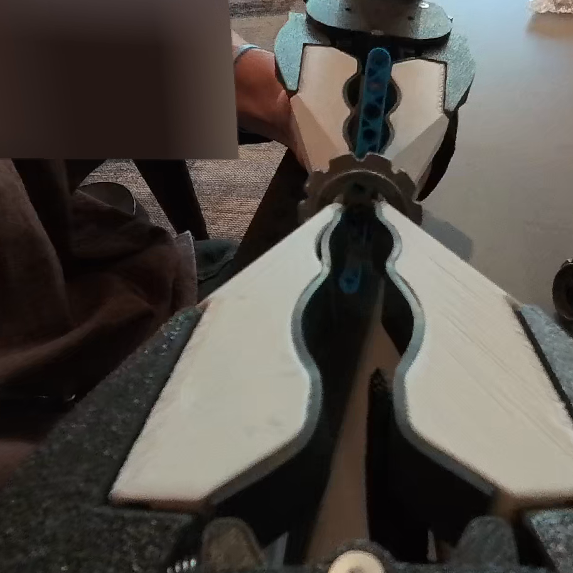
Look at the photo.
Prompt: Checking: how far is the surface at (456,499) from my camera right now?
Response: That's 0.066 meters.

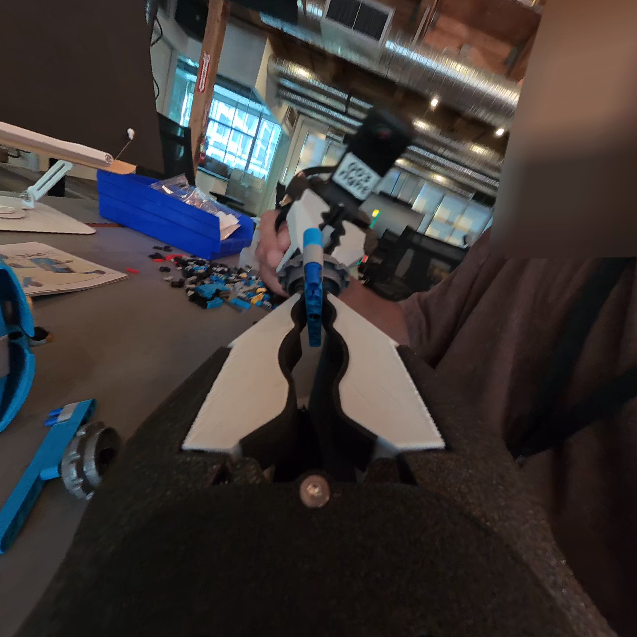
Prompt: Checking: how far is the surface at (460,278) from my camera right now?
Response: That's 0.395 meters.

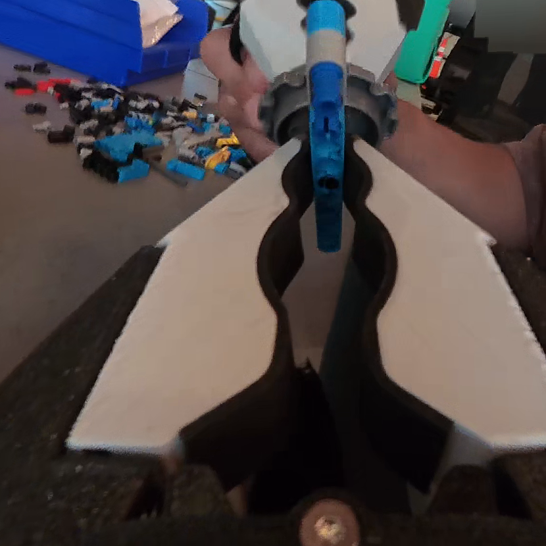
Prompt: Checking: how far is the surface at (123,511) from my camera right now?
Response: That's 0.064 meters.

